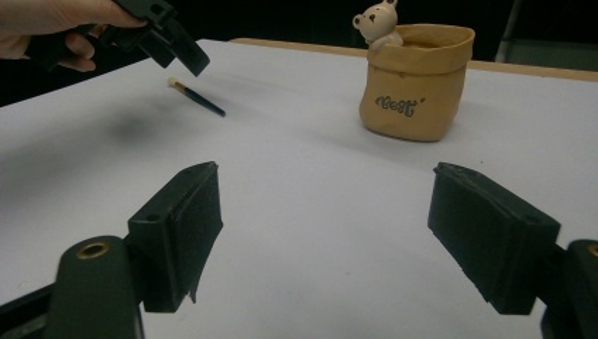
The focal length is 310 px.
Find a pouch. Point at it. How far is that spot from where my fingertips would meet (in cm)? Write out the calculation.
Where the fingertips would meet: pixel (322, 187), depth ≈ 11.2 cm
Pouch: pixel (412, 79), depth ≈ 22.5 cm
Forward = object depth - fingertip depth = 22.5 - 11.2 = 11.3 cm
Right of the fingertips ≈ 7.5 cm
Down from the fingertips ≈ -7.2 cm
Distance = √(forward² + right² + down²) = √(11.3² + 7.5² + (-7.2)²) = 15.4 cm
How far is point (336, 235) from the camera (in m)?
0.19
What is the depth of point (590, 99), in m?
0.28
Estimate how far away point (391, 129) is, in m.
0.26
